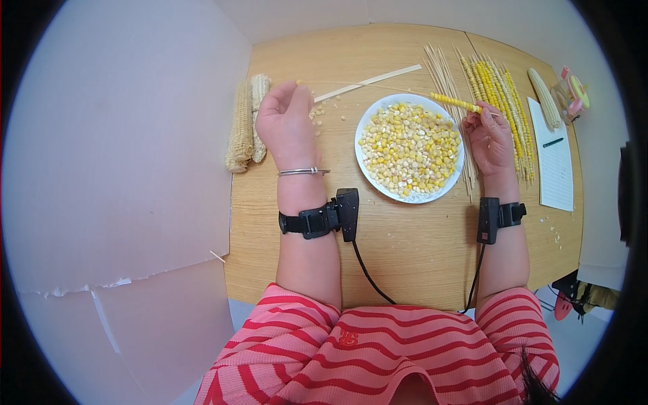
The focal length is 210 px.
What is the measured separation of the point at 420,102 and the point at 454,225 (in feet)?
0.708

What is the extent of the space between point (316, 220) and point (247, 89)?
291 millimetres

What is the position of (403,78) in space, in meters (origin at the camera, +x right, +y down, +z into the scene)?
(0.167, -0.227, 0.336)

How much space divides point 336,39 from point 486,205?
44.5 centimetres

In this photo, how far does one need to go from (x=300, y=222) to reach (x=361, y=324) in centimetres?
16.2

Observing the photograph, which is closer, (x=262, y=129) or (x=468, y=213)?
(x=262, y=129)

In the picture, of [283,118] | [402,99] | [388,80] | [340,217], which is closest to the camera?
[283,118]

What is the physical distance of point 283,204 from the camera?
0.835 feet

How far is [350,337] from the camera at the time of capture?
21.2cm

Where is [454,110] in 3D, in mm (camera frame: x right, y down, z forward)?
(255, -158, 303)

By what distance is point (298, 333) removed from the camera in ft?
0.599

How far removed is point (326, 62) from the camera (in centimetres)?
37.5

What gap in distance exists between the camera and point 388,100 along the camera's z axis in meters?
0.309

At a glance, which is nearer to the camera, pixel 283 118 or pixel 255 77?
pixel 283 118

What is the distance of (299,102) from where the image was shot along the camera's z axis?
228 mm

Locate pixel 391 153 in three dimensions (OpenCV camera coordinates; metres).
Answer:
(0.111, -0.063, 0.298)

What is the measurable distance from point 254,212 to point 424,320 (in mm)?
345

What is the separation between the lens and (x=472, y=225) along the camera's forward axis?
28.5cm

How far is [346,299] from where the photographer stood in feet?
1.080

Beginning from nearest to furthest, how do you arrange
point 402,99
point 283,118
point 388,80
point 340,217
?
point 283,118
point 340,217
point 402,99
point 388,80

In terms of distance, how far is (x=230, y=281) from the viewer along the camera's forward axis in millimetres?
384

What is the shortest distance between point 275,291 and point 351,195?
0.537ft

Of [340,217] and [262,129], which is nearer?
[262,129]
